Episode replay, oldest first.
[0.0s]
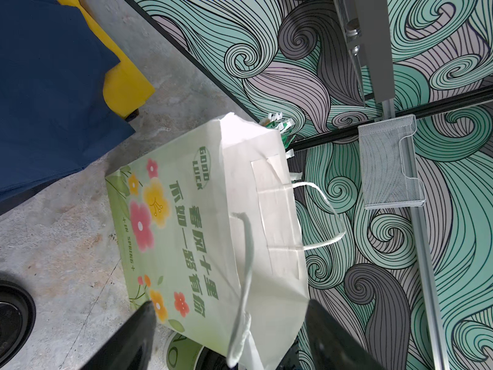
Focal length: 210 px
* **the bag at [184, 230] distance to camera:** 20 cm
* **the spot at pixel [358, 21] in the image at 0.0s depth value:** 33 cm
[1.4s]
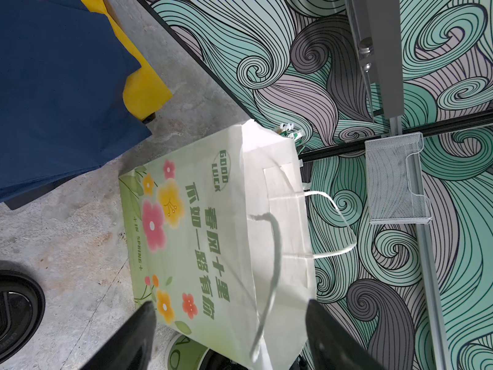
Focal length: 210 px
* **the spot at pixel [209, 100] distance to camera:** 55 cm
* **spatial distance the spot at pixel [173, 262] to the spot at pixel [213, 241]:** 8 cm
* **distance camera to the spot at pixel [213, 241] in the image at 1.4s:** 19 cm
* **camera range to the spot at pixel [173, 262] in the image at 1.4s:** 24 cm
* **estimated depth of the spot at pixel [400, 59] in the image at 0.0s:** 59 cm
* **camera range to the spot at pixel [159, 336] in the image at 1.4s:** 35 cm
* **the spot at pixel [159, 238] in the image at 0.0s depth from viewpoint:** 24 cm
